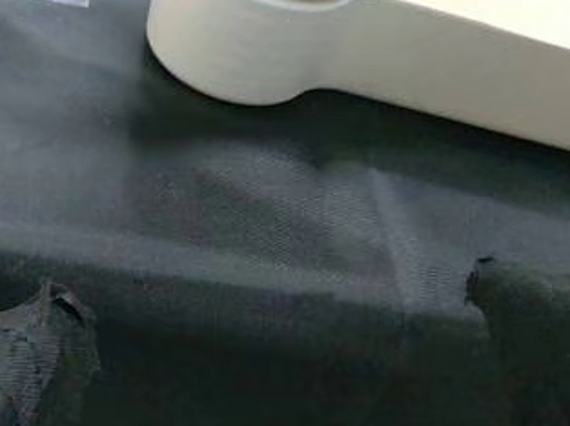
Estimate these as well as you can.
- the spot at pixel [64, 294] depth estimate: 10.2 cm
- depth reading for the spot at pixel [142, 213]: 16.6 cm
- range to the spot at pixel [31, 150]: 16.5 cm
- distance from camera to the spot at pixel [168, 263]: 16.1 cm
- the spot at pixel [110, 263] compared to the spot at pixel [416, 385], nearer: the spot at pixel [110, 263]
